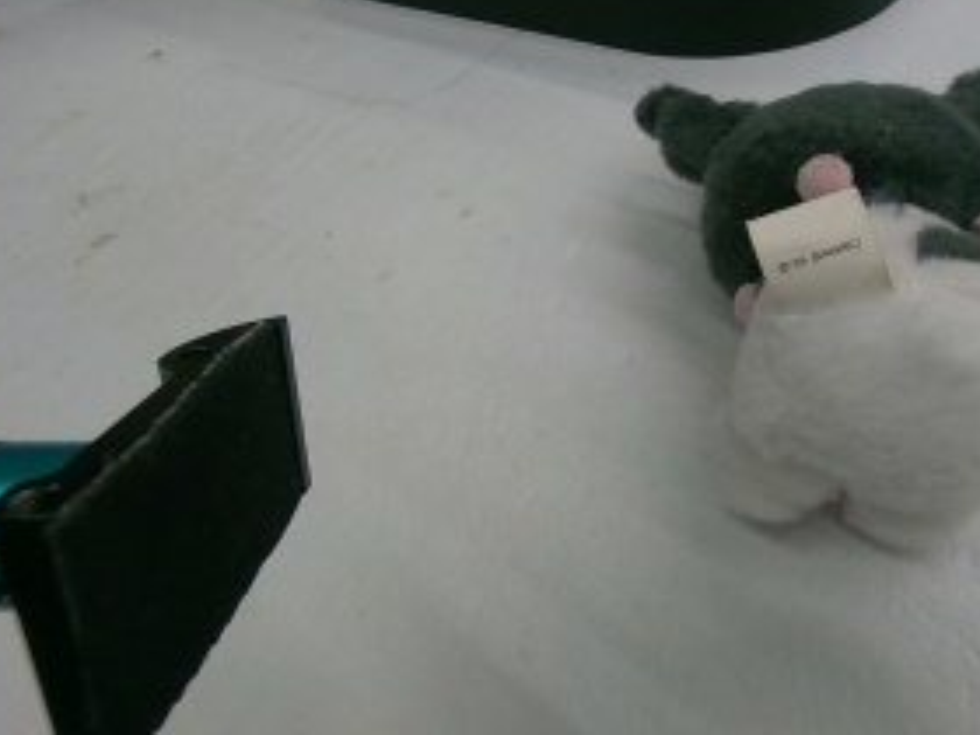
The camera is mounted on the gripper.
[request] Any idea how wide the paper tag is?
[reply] 1.7 cm
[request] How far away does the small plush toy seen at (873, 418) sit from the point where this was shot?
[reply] 11.3 cm
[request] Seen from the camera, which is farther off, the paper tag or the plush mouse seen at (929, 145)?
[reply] The plush mouse
